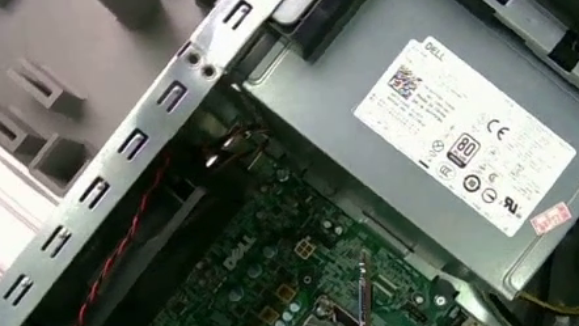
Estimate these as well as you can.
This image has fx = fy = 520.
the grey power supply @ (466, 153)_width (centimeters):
11.5
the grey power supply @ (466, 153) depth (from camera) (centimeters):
19.9
